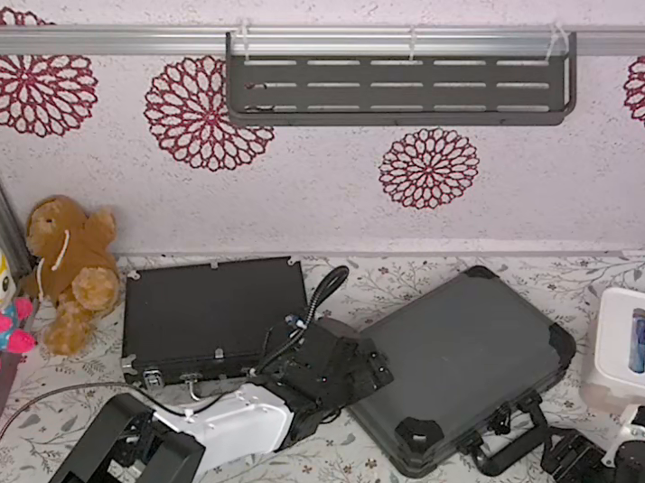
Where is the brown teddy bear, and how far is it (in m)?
(76, 276), 1.004 m
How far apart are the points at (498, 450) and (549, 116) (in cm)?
48.5
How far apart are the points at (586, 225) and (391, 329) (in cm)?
49.2
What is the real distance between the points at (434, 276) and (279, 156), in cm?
35.0
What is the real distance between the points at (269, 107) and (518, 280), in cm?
53.5
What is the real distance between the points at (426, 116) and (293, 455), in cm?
52.5
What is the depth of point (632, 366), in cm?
100.6
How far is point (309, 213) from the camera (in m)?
1.221
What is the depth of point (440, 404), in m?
0.941
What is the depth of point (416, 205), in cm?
121.4
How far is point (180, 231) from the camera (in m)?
1.243
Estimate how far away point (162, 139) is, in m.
1.095
